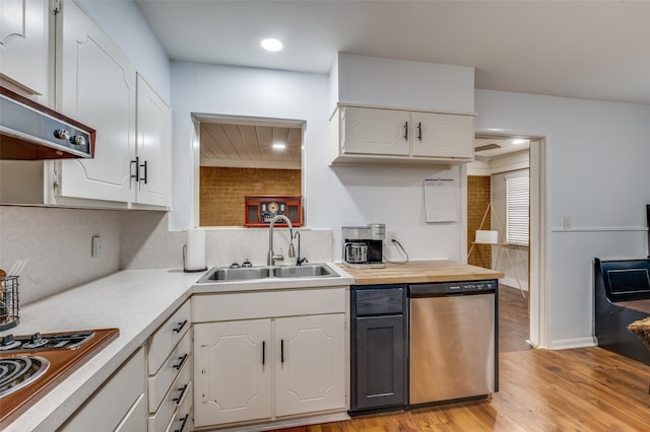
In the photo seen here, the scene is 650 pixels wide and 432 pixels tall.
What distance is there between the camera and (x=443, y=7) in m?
1.64

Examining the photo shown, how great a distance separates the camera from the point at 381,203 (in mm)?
2453

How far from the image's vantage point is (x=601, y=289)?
2803 millimetres

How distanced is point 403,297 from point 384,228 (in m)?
0.61

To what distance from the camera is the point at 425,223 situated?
2.51 m

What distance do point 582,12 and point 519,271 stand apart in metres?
4.12

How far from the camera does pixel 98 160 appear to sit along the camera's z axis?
3.89 feet

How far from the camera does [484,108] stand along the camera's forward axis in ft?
8.95

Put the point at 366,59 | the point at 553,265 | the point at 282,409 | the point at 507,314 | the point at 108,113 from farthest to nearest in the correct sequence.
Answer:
the point at 507,314 → the point at 553,265 → the point at 366,59 → the point at 282,409 → the point at 108,113

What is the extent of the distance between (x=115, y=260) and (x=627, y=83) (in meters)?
4.33

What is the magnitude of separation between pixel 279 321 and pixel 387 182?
1.41 m

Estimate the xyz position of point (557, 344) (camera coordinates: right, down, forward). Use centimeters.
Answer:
(220, 122, 281)

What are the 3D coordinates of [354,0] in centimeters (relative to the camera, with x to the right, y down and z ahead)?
(16, -116, 159)

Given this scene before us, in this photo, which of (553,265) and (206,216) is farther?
(206,216)

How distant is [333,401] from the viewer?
1765 millimetres

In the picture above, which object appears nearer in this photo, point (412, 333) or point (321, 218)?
point (412, 333)

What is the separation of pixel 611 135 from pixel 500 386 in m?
2.72

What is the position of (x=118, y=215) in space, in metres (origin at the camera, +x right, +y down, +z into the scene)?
(-1.42, 0.00, 2.05)

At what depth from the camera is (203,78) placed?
225 centimetres

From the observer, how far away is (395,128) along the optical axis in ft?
7.02

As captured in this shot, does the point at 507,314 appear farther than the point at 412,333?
Yes

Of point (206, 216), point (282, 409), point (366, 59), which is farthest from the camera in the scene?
point (206, 216)

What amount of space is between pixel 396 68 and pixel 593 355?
3.05 metres
